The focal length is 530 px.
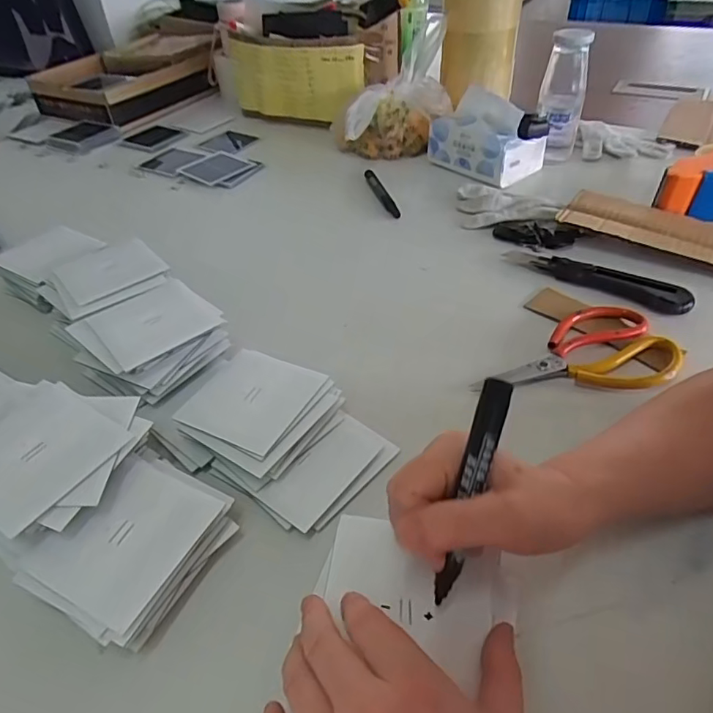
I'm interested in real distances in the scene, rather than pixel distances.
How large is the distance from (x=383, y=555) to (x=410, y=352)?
0.750ft

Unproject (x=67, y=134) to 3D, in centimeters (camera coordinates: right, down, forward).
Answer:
(-52.6, -40.5, 96.2)

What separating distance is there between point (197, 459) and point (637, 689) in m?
0.315

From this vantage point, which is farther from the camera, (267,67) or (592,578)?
(267,67)

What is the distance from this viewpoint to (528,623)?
1.018 feet

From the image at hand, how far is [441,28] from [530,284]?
472mm

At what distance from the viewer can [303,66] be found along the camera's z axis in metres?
0.840

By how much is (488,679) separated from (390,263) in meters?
0.437

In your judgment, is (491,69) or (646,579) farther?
(491,69)

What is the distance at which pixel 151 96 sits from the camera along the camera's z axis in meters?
0.939

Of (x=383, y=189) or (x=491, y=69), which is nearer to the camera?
(x=383, y=189)

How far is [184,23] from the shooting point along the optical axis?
3.673 feet

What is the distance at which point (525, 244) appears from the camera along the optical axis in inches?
23.98

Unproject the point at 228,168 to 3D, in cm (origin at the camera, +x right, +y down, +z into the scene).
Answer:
(-19.5, -28.5, 79.9)

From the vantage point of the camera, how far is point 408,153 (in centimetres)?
80.9

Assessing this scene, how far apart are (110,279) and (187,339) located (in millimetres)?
125

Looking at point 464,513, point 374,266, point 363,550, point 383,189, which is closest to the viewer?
point 464,513

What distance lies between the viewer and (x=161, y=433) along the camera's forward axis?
1.376 feet

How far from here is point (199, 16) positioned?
1127 millimetres

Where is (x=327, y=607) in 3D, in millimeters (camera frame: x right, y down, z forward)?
(-15, 131, 274)

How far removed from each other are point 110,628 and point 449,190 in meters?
0.646

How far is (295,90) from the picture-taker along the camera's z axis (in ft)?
2.875

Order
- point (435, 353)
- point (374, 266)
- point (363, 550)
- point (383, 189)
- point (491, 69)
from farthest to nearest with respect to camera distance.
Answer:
point (491, 69), point (383, 189), point (374, 266), point (435, 353), point (363, 550)
